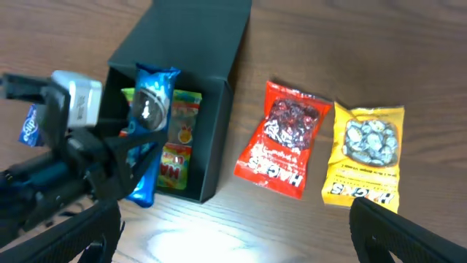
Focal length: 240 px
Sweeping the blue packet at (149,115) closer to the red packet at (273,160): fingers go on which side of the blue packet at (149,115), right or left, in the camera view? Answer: left
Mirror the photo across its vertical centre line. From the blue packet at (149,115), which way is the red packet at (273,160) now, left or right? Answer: left
